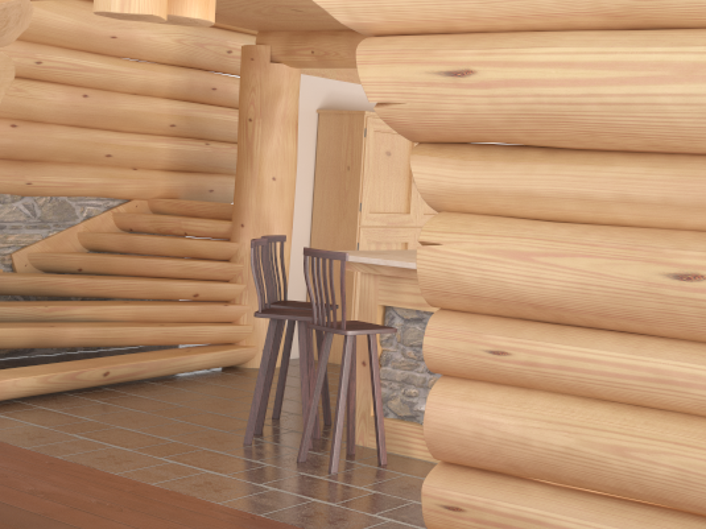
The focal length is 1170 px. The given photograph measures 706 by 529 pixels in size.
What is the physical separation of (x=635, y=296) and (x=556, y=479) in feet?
3.02

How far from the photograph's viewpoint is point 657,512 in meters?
4.79

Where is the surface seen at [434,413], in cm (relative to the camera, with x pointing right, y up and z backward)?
(37, -68, -535)

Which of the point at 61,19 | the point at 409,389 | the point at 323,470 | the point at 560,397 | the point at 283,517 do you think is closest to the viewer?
the point at 560,397

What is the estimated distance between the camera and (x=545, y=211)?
5131mm

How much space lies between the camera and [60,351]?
10981mm

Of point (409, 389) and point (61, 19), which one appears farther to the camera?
point (61, 19)

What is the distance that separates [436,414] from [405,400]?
2.30 meters

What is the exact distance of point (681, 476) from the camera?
180 inches

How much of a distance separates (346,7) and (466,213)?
120 centimetres

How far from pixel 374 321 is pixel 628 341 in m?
3.10

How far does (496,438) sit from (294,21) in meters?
5.56

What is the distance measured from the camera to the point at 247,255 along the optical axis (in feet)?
35.2

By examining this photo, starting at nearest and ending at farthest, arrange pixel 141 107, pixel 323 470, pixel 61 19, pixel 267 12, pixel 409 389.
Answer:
pixel 323 470
pixel 409 389
pixel 267 12
pixel 61 19
pixel 141 107

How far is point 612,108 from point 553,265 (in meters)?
0.71

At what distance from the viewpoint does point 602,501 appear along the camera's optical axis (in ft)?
16.2

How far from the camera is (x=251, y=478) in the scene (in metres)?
6.87

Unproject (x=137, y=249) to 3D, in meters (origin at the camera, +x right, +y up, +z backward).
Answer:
(-1.94, 0.14, -10.91)

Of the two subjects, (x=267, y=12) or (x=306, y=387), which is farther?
(x=267, y=12)

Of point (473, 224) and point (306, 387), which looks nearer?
point (473, 224)

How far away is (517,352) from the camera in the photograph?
5.09m

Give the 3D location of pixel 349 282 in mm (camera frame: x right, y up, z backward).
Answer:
(-32, -173, -11108)

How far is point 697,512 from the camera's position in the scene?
4.66 meters
